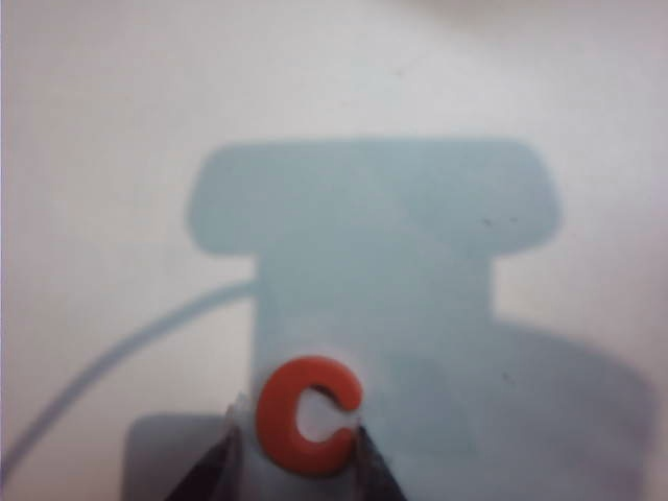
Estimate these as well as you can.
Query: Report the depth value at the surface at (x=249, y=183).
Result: approximately 4.2 inches
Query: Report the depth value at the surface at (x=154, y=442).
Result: approximately 4.1 inches
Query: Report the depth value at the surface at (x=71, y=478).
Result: approximately 4.2 inches
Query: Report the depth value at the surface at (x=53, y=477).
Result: approximately 4.2 inches
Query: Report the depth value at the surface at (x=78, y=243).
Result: approximately 4.3 inches
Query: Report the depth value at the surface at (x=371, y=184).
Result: approximately 4.1 inches
